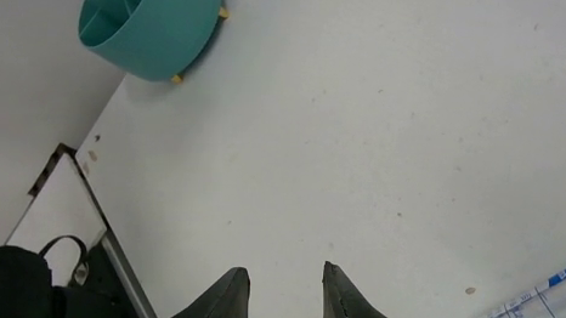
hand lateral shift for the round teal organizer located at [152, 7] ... left by 0.132 m
